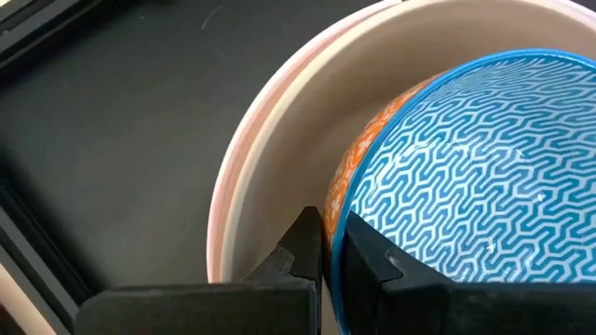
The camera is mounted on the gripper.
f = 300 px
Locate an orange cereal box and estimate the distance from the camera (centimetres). I don't see the orange cereal box anywhere in the frame.
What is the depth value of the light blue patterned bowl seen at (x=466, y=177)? Roughly 12.4 cm.
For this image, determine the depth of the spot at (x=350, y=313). I'd say 7.9 cm.
